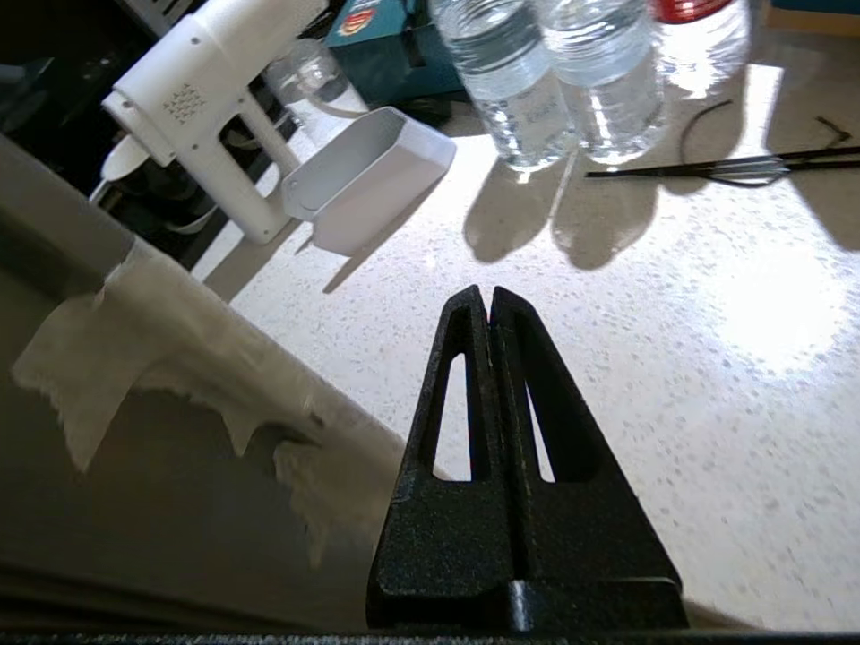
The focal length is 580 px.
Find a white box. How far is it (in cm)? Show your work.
Position in the image: (365, 174)
Edges: (312, 224), (423, 124)
Size in pixels = √((423 - 312)² + (224 - 124)²) = 149 px
True size ≈ 14.4 cm
Depth = focal length × true size / size in pixels = 580 × 14.4 / 149 = 56.1 cm
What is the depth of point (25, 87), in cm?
73.7
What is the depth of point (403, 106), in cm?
67.4
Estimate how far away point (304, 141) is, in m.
0.706
